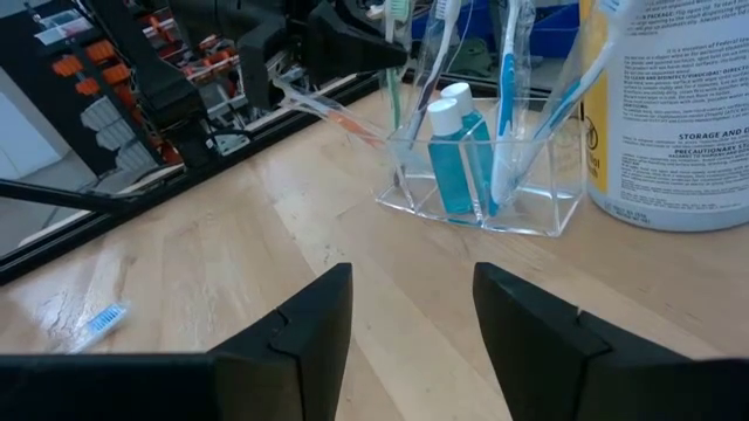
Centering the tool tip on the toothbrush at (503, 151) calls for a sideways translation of 8.0 cm right.
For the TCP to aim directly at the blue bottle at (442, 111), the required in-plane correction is 3.6 cm right and 2.9 cm up.
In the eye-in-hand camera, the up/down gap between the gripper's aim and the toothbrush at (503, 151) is 0.2 cm up.
